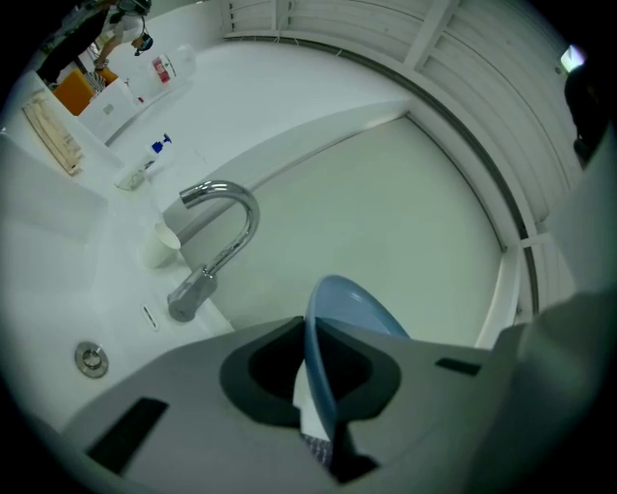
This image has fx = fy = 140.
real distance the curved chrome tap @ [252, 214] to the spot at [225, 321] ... 25 cm.
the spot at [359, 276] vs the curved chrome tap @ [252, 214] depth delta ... 27 cm.
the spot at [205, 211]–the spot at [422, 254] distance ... 88 cm.
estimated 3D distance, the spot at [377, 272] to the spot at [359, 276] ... 8 cm.
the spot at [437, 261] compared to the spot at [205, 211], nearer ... The spot at [205, 211].
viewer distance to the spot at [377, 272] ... 50 cm.
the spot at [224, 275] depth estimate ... 43 cm.
